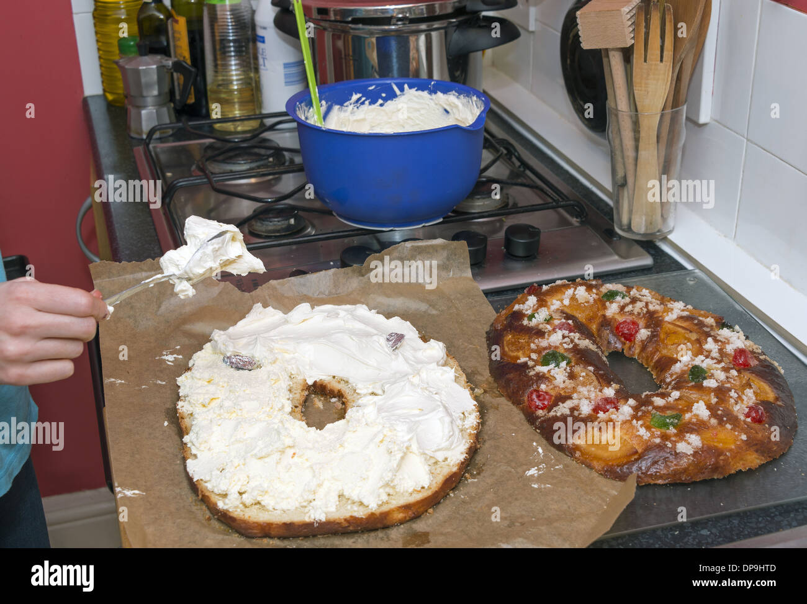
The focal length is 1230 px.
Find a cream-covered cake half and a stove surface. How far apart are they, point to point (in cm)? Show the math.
Cream-covered cake half: at (344, 454), depth ~ 111.9 cm
Stove surface: at (329, 238), depth ~ 141.8 cm
Offset in the image plane ~ 21.5 cm
Depth offset = 141.8 - 111.9 = 29.9 cm
Distance = sqrt(offset in the image plane**2 + depth offset**2) = sqrt(21.5**2 + 29.9**2) = 36.8 cm
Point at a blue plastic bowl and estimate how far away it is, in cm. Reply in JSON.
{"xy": [389, 160], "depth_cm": 136.2}
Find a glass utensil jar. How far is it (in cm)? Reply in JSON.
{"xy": [646, 171], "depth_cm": 137.5}
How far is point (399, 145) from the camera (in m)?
1.354
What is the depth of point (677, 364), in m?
1.199
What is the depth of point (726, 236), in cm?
142.2
